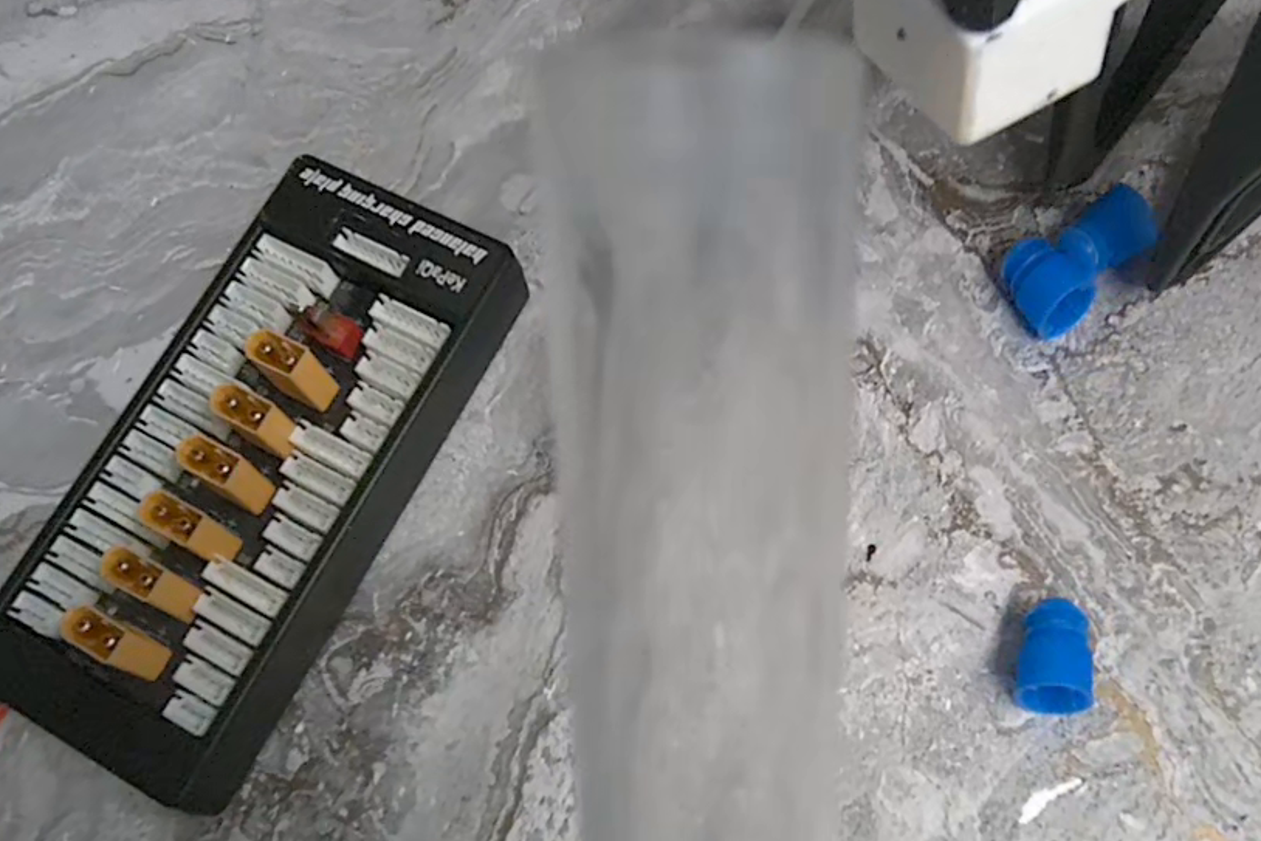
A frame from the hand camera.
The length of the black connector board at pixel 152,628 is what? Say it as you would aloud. five inches
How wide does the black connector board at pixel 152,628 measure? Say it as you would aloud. three inches
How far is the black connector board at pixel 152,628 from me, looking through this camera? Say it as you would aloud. nine inches
